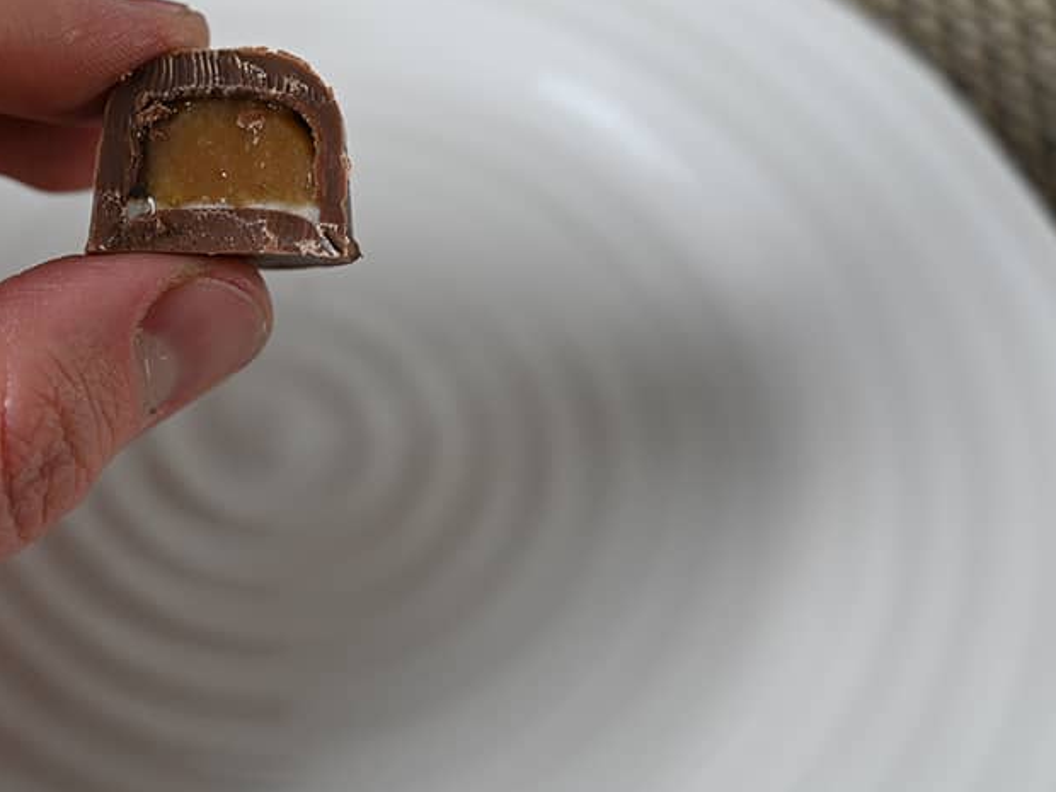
Before I do anything, I need to know how wide the chocolate candy is.
A) 1.1 cm B) 2.3 cm
B) 2.3 cm
How long is the caramel filling from one end to the other?
1.5 cm
Say the depth of the chocolate candy.
A) 21.1 cm B) 32.5 cm C) 13.7 cm
A) 21.1 cm
